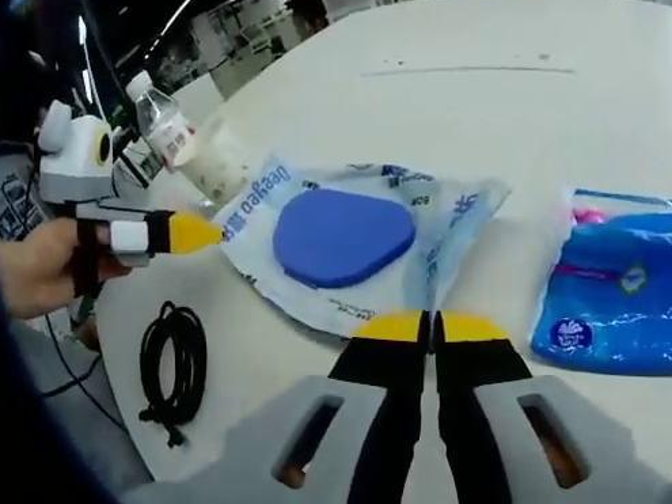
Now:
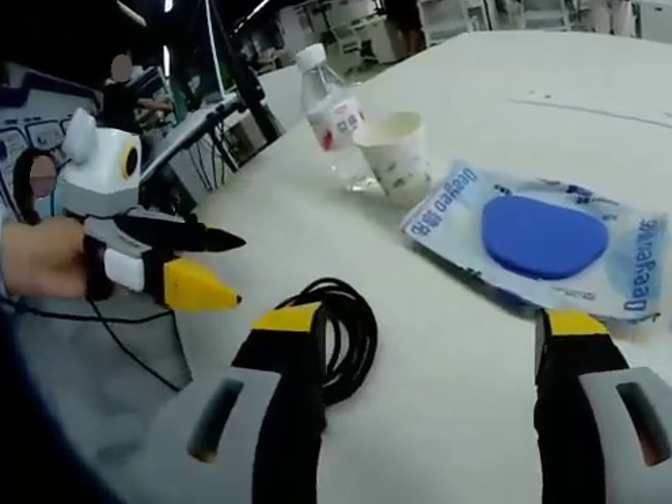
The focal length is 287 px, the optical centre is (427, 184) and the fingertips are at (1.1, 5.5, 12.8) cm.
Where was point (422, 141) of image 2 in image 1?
[227, 146]
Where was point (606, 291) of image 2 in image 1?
[392, 304]
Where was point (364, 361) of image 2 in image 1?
[191, 386]
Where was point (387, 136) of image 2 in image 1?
[197, 149]
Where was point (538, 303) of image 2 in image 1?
[305, 320]
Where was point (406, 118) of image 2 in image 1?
[217, 125]
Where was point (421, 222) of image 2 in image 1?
[227, 226]
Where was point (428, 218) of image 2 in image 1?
[234, 221]
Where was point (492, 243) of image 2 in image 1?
[278, 248]
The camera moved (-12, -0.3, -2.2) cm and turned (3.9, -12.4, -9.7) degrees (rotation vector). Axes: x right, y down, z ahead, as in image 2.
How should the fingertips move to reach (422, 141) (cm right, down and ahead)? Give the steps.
Match in image 1: (227, 146)
Lens distortion: too large to triangulate
Depth by eye ≈ 26.7 cm
Right of the camera = (x − centre x) × depth ÷ focal length = (422 − 427) × 26.7 ÷ 287 = -0.5 cm
Down from the camera = (y − centre y) × depth ÷ focal length = (141 − 184) × 26.7 ÷ 287 = -4.0 cm
Offset = (right, down, depth) − fingertips = (-0.5, -4.0, 26.7) − (1.1, 5.5, 12.8) = (-1.6, -9.5, 13.9) cm
Would the fingertips close on that exact spot? no
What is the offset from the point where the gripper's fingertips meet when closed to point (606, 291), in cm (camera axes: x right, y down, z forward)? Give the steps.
Match in image 1: (392, 304)
Lens distortion: too large to triangulate
Depth by eye ≈ 15.7 cm
Right of the camera ≈ 12.1 cm
Down from the camera ≈ 7.2 cm
Offset = (right, down, depth) − fingertips = (12.1, 7.2, 15.7) − (1.1, 5.5, 12.8) = (11.0, 1.7, 2.9) cm
Would the fingertips close on that exact spot? no
